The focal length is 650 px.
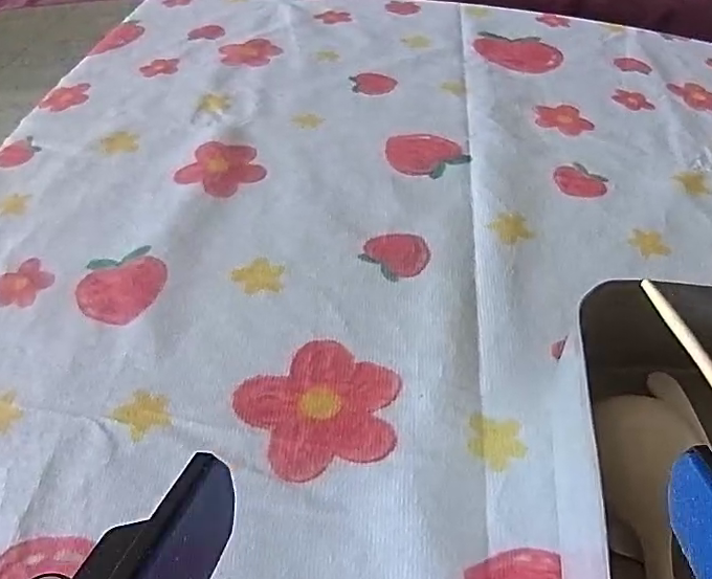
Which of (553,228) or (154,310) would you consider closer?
(154,310)

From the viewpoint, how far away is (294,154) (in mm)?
398

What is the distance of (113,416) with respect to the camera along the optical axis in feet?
0.85

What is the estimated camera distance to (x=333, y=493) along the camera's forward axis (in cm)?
23.7

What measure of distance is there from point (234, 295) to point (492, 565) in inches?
6.82

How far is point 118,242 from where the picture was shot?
1.112ft

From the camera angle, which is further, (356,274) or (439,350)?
(356,274)

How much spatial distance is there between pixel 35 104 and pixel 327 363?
0.35 metres

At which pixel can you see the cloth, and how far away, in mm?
(351, 225), 348 mm

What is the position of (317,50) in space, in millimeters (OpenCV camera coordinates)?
(-36, -198, 511)

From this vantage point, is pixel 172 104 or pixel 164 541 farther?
pixel 172 104

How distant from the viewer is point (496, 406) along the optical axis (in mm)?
264

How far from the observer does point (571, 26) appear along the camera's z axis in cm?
57.6

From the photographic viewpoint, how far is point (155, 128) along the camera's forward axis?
1.390 ft

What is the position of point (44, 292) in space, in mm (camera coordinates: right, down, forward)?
(-165, 2, 311)

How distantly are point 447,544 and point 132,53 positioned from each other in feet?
1.57

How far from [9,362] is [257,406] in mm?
128

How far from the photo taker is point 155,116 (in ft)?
1.43
